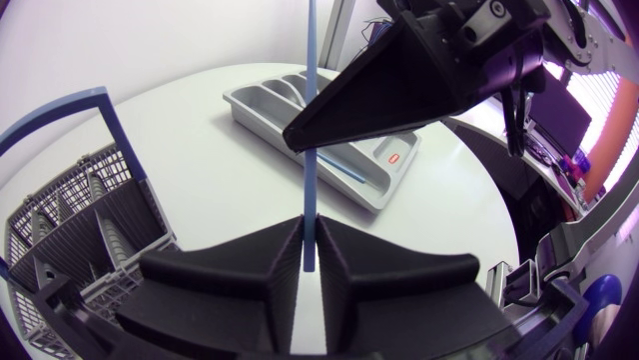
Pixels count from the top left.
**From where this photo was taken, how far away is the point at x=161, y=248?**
About 12.8cm.

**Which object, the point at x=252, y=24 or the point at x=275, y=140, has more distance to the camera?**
The more distant is the point at x=252, y=24.

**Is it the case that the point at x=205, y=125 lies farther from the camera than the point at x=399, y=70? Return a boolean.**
True

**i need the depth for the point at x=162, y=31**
I'd estimate 43.6cm.

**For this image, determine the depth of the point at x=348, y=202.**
34.6cm or so.

